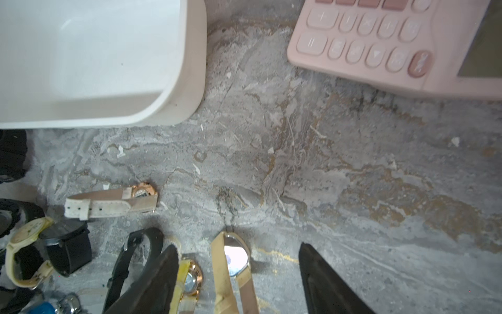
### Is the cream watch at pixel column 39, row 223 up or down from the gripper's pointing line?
Down

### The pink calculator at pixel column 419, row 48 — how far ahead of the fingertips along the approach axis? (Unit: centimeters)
Around 8.4 centimeters

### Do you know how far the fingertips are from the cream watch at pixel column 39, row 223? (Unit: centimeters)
Around 27.8 centimeters

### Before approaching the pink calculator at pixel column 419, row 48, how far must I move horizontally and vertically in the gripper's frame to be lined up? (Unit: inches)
5.0 inches to the right / 3.8 inches up

